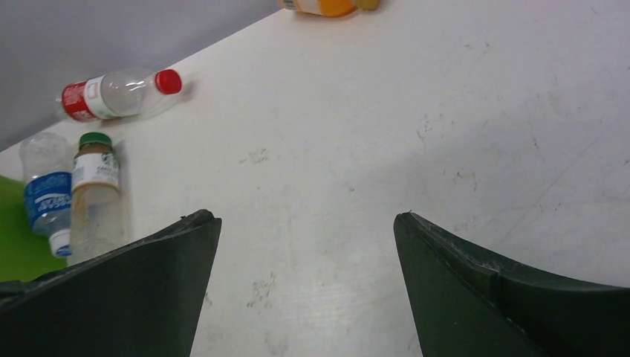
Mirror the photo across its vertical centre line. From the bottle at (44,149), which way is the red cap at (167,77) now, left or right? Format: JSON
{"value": "left"}

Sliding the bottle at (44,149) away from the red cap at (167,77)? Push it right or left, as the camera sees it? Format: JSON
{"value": "left"}

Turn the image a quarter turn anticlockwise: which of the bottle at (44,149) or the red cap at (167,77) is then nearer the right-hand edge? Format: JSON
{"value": "the bottle"}

